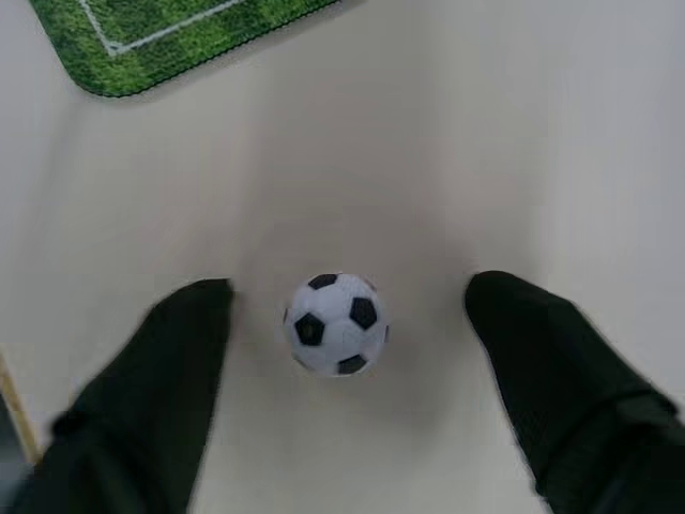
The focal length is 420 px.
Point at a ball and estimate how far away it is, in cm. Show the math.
Location: (335, 323)
Opposite edges: (319, 275), (352, 373)
Apparent size = √((352 - 319)² + (373 - 275)²) = 103 px
True size ≈ 2.3 cm
Distance = focal length · true size / apparent size = 420 · 2.3 / 103 = 9.4 cm
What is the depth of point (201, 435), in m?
0.075
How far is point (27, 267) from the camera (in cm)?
10.0
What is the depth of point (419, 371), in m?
0.094
